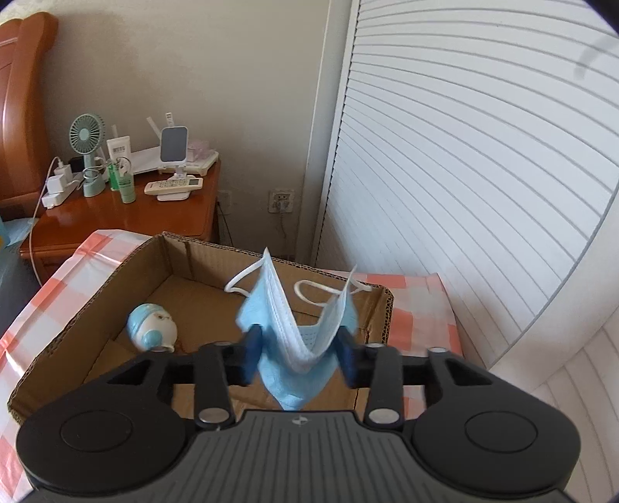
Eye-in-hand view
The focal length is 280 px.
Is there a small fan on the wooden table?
Yes, a small fan stands on the wooden table.
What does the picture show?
A black two-fingered gripper holds a crumpled light blue face mask over an open cardboard box, with a small wooden table holding a fan and other items in the background.
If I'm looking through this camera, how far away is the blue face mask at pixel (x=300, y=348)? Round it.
0.12 metres
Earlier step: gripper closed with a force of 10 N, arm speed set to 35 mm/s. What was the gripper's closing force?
The gripper closed with a force of 10 N.
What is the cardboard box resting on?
The cardboard box is on a surface covered with a red and white checked cloth.
